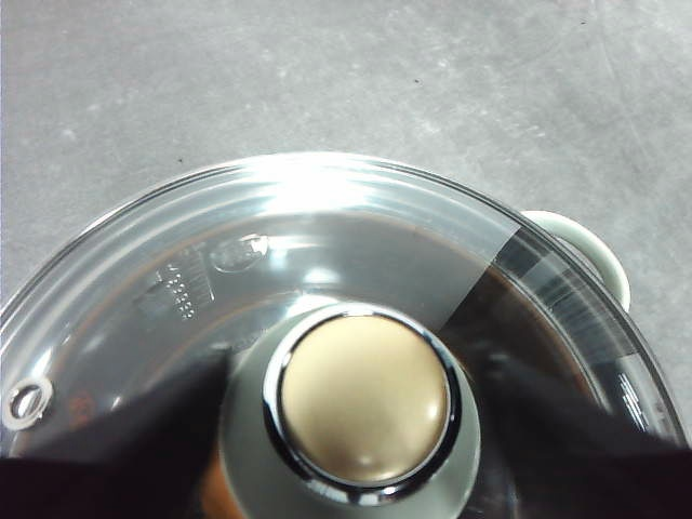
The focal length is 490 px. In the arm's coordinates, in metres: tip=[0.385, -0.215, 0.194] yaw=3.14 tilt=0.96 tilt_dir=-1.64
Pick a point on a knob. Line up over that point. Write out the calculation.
Knob: pixel (362, 400)
Where the gripper would land: (353, 359)
Gap right in the image ≈ 0.000 m
Gap up in the image ≈ -0.017 m
Image right, in the arm's axes = (cos(yaw), sin(yaw)) = (cos(3.14), sin(3.14)) = (-1.000, 0.002)
Image up, in the arm's axes = (-sin(yaw), cos(yaw)) = (-0.002, -1.000)
Move = gap right × image right + gap up × image up = 0.000 × (-1.000, 0.002) + (-0.017) × (-0.002, -1.000) = (0.000, 0.017) m
New position = tip + move = (0.385, -0.215) + (0.000, 0.017) = (0.385, -0.198) m
Length of the move = √(0.000² + 0.017²) = 0.017 m
Lined up already (within 0.02 m)? 0.017 < 0.02, so yes
